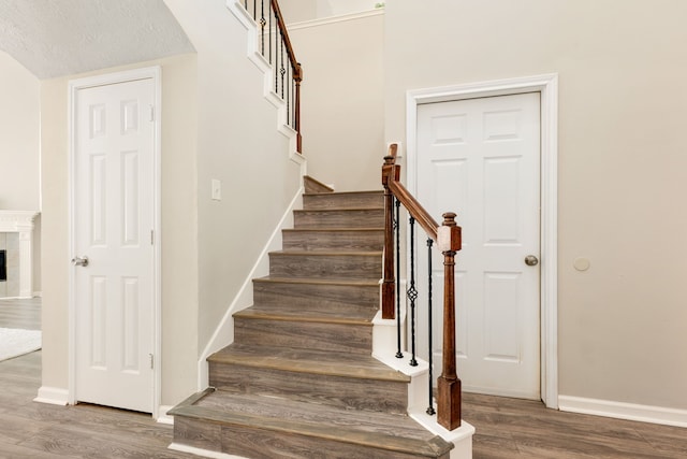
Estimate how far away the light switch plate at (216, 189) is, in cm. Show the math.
Edges: (216, 179), (216, 200)
Real size ≈ 14.1 cm
Size in pixels = 200 − 179 = 21 px
Focal length ≈ 330 px
Distance from the camera = focal length × real size ÷ size in pixels = 330 × 14.1 ÷ 21 = 221.6 cm
